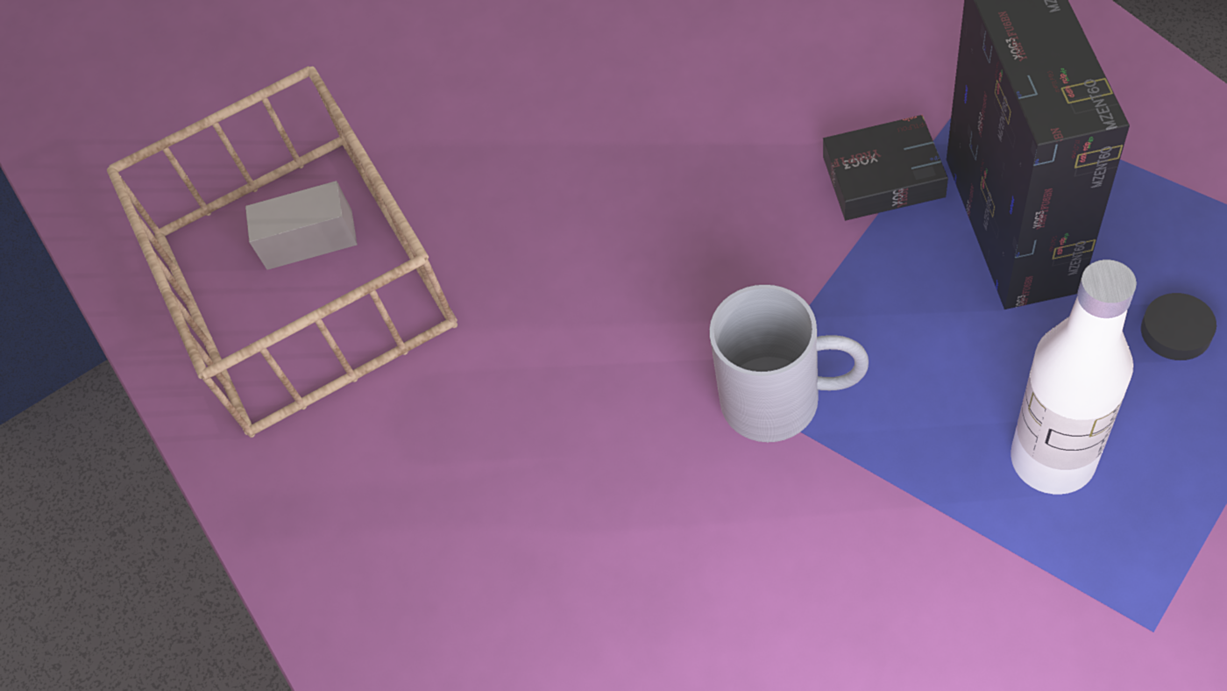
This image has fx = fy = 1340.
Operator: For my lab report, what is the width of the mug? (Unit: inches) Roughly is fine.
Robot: 4 in.
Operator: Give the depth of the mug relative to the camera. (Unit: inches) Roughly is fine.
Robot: 41 in.
